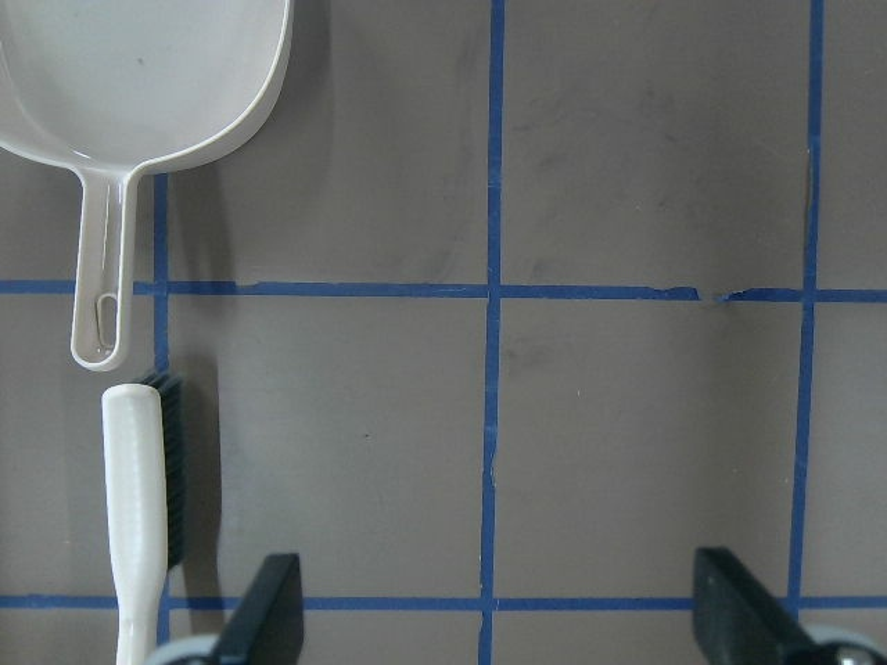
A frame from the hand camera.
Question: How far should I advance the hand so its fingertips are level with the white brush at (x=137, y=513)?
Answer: Still 26.3 cm.

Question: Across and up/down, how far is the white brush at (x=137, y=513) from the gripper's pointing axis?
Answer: Go 22.0 cm left and 8.8 cm down.

